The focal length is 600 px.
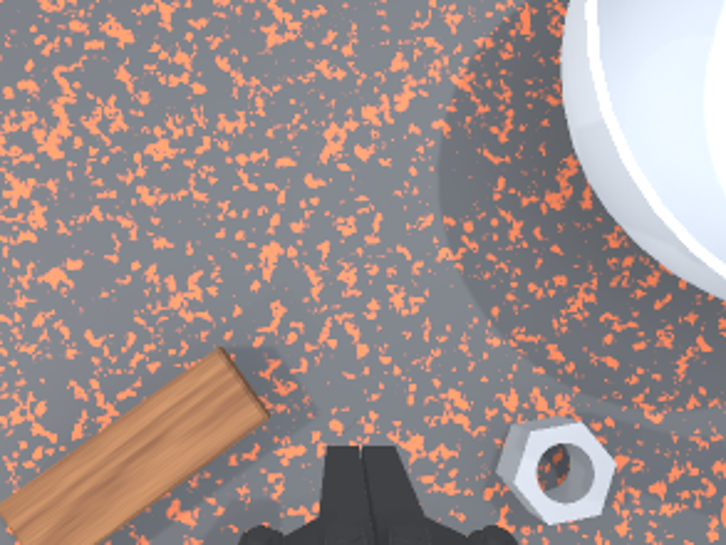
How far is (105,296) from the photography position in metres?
0.210

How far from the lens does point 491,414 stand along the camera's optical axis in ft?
0.743

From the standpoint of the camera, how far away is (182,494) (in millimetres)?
207

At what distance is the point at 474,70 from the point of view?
0.240m

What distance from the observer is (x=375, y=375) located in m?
0.222

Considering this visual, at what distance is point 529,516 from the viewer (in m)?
0.225

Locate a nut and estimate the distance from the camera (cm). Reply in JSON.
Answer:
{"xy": [581, 474], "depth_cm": 22.0}

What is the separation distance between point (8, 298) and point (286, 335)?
0.101 m

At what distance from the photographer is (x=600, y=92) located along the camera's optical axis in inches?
6.65

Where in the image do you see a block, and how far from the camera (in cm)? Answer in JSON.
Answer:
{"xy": [132, 464], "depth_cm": 18.8}

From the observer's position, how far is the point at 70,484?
184 mm

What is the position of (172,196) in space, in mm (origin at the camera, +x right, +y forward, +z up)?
(-71, 217, 28)

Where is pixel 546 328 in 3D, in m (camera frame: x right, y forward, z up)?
(0.069, 0.233, -0.022)
